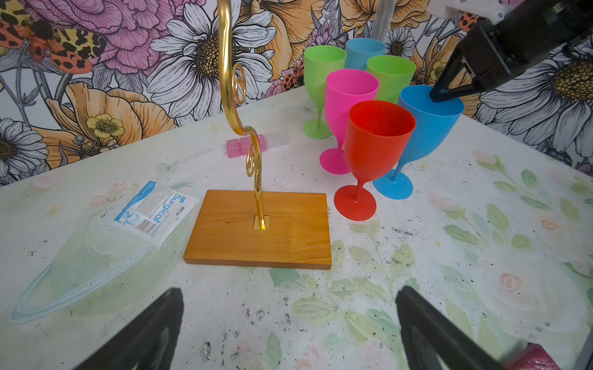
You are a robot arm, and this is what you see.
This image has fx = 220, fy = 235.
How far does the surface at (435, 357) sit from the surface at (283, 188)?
13.9 inches
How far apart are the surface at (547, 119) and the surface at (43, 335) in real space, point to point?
39.1 inches
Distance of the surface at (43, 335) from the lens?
10.6 inches
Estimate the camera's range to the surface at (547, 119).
20.9 inches
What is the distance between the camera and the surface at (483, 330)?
11.2 inches
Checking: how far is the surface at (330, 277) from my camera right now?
12.6 inches
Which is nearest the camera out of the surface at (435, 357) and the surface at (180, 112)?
The surface at (435, 357)
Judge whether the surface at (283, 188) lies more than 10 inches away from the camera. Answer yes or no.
Yes
